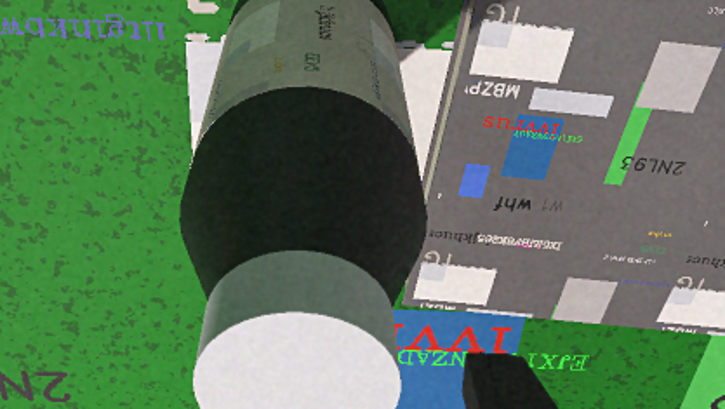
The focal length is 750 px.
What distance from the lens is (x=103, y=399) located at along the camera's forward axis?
0.971ft

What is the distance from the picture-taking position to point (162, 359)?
0.284 metres

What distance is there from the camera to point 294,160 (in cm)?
12.3

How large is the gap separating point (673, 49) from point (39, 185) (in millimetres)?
191

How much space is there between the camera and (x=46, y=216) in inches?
9.57

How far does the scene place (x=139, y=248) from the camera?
25.2 centimetres

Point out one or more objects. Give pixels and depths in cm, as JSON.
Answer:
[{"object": "book", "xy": [649, 89], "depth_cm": 21.0}, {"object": "bottle", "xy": [303, 214], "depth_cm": 11.8}]

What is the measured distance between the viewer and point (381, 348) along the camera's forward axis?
0.348ft

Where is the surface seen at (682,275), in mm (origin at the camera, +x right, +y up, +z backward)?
(101, -22, -250)

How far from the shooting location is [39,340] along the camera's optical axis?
27.6cm

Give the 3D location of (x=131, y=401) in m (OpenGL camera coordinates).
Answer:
(-0.092, -0.078, -0.297)

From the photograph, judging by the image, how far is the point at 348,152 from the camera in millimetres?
126
